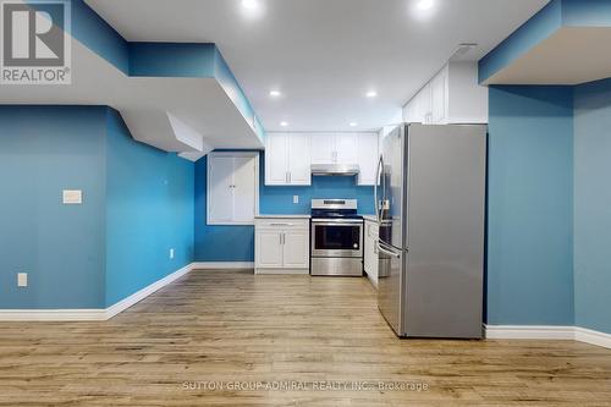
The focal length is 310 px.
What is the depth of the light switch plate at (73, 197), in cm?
303.3
